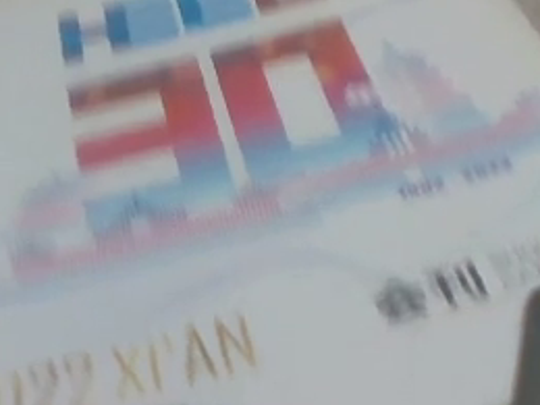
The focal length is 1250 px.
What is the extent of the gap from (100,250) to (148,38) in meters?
0.102

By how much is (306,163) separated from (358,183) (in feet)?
0.062

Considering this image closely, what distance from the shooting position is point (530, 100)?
0.364 m

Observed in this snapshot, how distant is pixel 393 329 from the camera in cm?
31.3

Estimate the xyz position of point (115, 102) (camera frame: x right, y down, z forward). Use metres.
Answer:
(-0.050, -0.033, 0.407)

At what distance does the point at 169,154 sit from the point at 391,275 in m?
0.089

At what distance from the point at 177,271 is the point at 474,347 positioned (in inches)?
3.33

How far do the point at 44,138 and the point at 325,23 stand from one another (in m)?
0.099

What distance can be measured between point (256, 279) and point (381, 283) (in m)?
0.033

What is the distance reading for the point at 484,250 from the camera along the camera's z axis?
32.6 centimetres

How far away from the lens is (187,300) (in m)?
0.335

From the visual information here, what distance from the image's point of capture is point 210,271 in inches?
13.44

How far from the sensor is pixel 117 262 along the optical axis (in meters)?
0.352

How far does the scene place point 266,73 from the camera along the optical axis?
1.315ft

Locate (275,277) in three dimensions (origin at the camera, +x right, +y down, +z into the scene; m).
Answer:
(0.001, 0.020, 0.334)

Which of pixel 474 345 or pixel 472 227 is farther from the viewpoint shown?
pixel 472 227

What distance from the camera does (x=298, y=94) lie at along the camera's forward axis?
390mm

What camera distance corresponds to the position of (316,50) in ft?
1.326

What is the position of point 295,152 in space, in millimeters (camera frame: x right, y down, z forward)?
(8, -15, 370)
